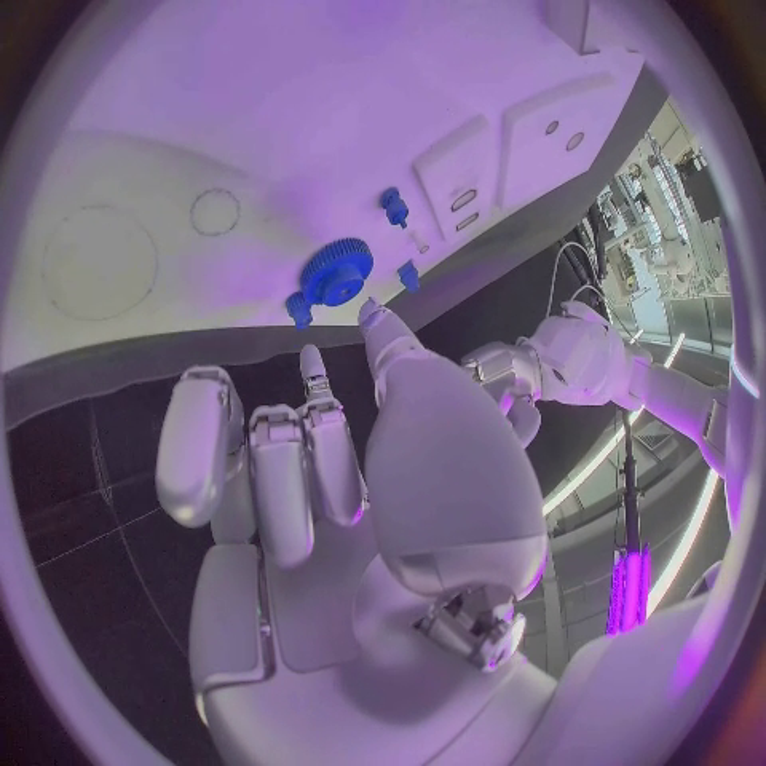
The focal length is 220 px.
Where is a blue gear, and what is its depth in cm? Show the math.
Location: (335, 275)
Opposite edges: (308, 302), (365, 244)
Apparent size = √((365 - 308)² + (302 - 244)²) = 81 px
Actual size ≈ 5.8 cm
Distance from the camera = focal length × actual size / apparent size = 220 × 5.8 / 81 = 15.8 cm
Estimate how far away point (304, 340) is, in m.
0.28
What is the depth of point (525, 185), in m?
0.15
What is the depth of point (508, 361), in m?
0.20
